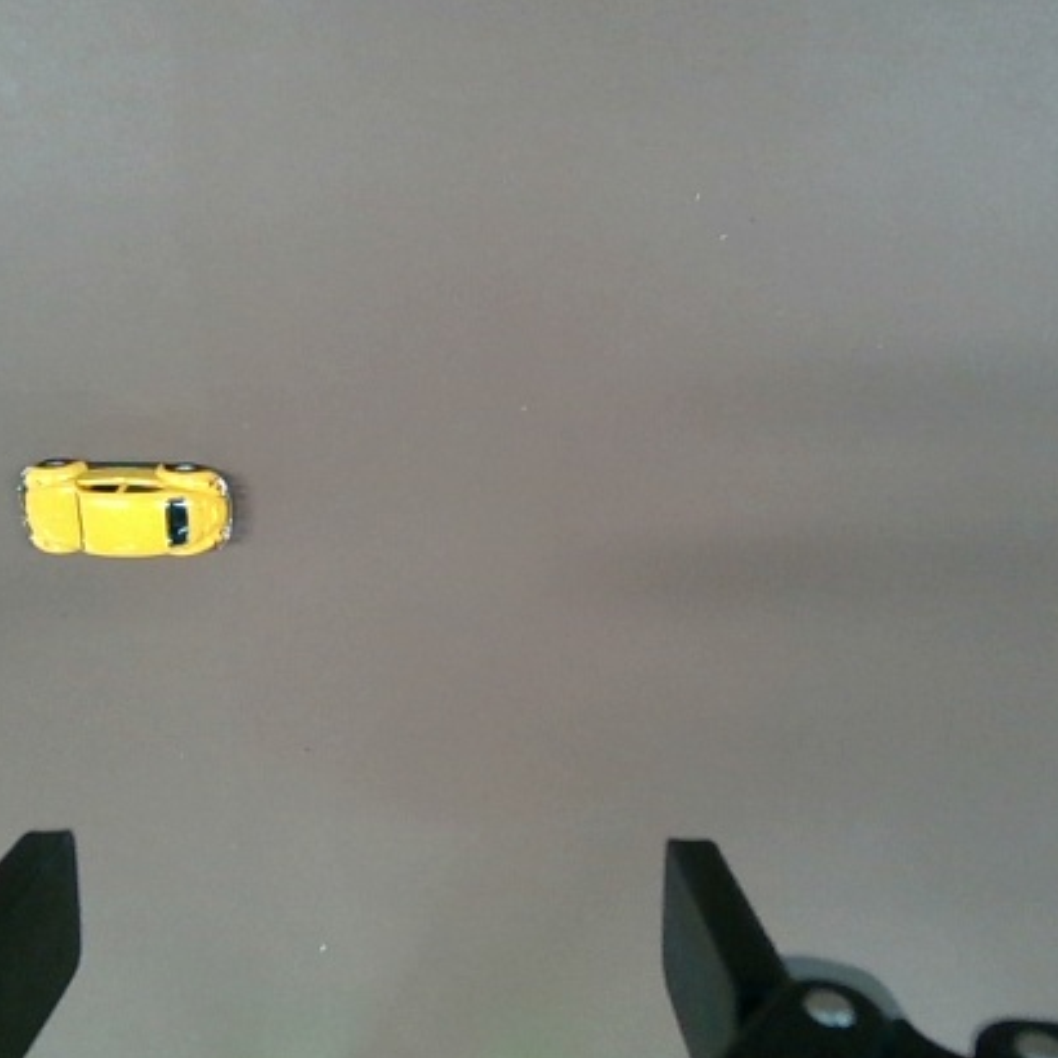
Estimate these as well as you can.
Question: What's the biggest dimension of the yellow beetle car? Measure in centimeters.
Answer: About 10.7 cm.

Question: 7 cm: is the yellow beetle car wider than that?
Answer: No.

